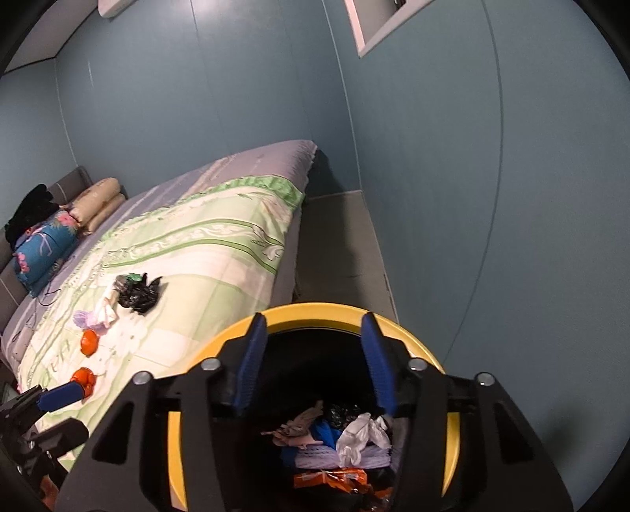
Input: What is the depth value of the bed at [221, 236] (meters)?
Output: 0.487 m
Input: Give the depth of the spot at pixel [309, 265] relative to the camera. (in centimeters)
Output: 117.6 cm
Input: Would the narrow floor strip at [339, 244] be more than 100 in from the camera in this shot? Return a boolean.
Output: False
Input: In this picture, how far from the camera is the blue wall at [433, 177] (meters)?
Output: 0.322 m
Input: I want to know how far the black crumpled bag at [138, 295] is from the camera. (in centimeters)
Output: 35.6 cm
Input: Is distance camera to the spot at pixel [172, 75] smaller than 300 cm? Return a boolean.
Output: True
